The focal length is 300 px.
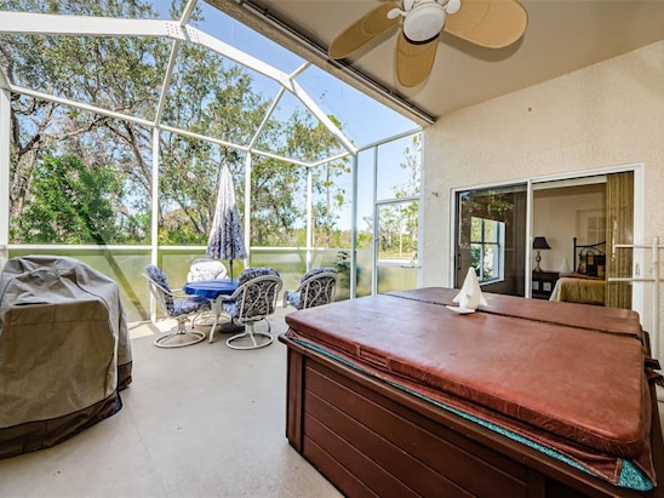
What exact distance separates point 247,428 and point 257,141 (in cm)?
482

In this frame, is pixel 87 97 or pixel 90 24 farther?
pixel 87 97

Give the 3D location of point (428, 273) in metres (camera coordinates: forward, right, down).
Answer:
(4.56, 1.46, 0.37)

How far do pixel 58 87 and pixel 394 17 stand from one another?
186 inches

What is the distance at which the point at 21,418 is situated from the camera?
1.69m

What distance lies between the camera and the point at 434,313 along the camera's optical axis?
1.96 metres

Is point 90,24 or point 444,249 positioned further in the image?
point 444,249

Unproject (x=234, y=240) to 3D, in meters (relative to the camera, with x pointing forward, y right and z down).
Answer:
(4.17, -1.38, -0.12)

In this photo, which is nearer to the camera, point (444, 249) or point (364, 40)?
point (364, 40)

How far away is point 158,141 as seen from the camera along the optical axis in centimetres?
440

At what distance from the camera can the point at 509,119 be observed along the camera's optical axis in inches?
146

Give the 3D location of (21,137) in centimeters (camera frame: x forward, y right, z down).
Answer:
(378, -404, -145)

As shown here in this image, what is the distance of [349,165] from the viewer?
19.1 ft

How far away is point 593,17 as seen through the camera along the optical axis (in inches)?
98.4

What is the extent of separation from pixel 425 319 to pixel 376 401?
2.21ft

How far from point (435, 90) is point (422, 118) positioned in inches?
24.3

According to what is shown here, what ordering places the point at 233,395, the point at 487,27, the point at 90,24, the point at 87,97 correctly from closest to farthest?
the point at 487,27 < the point at 233,395 < the point at 90,24 < the point at 87,97

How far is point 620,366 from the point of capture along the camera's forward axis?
1.13 m

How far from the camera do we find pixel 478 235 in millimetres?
4299

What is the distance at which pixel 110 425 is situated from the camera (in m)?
1.98

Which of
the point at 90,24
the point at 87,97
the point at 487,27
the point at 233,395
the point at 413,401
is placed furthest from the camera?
the point at 87,97

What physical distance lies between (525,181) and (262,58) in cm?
367

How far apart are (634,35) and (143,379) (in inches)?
211
